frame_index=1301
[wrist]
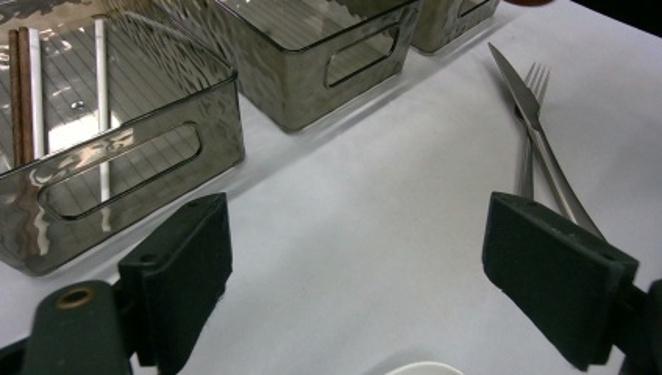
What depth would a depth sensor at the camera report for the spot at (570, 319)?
7.0 cm.

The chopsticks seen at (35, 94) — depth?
26.7 cm.

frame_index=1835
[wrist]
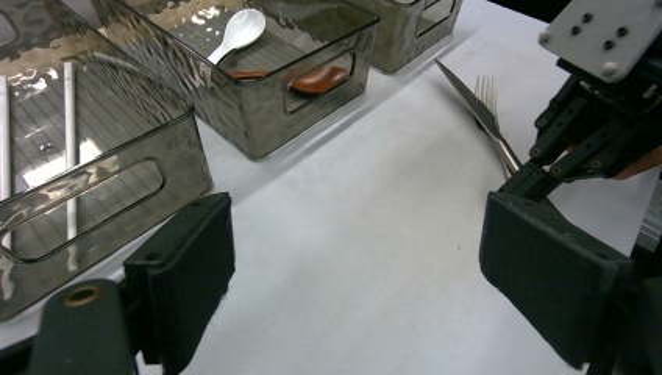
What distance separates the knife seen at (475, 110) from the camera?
32.9 cm.

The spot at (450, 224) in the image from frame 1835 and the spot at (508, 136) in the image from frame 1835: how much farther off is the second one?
6.7 cm.

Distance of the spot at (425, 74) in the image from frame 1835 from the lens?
38.3 cm.

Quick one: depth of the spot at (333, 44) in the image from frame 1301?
23.5 cm.

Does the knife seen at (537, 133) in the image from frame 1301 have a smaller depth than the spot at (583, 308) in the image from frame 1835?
No.

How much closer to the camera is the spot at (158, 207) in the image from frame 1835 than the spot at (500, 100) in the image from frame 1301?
10.1 cm.

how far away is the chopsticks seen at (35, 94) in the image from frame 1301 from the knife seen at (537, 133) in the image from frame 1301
41.4 cm.

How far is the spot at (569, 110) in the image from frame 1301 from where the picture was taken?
33.0 cm.

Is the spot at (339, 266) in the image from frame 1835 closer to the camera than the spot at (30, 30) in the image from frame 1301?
Yes.

